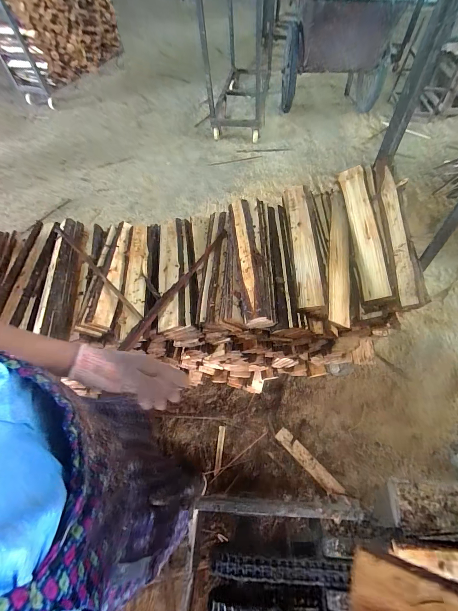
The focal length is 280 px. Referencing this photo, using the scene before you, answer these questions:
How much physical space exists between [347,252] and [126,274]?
67.8 cm

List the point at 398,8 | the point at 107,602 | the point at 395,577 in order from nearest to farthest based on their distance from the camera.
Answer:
the point at 395,577
the point at 107,602
the point at 398,8

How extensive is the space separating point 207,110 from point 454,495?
2.76 meters

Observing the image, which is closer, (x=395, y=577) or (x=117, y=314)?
(x=395, y=577)

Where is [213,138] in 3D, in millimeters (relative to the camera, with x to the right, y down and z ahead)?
(-128, -1387, 2341)

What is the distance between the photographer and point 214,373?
3.941 feet

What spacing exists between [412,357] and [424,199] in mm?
1320

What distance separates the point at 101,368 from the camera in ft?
1.38

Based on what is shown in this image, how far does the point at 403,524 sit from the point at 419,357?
48.95 inches

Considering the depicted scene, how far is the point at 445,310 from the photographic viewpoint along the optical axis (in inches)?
61.74

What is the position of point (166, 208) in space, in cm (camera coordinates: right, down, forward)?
(-45.4, -70.8, 208.0)

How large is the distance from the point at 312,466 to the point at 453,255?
5.292ft

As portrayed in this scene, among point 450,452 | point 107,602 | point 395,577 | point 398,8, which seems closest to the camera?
point 395,577

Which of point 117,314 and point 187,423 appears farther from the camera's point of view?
point 187,423

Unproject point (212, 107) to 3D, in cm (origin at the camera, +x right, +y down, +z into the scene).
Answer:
(-13.1, -163.7, 232.4)

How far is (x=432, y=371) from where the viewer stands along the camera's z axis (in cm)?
139.2

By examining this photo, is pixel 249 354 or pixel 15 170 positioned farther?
pixel 15 170

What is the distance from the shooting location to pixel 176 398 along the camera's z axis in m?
0.51

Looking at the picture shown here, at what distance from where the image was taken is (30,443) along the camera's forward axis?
0.817 ft

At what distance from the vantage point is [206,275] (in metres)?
0.87

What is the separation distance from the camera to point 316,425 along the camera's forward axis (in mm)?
1316

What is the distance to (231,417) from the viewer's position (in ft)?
4.43

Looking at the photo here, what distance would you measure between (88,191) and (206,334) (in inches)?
69.99
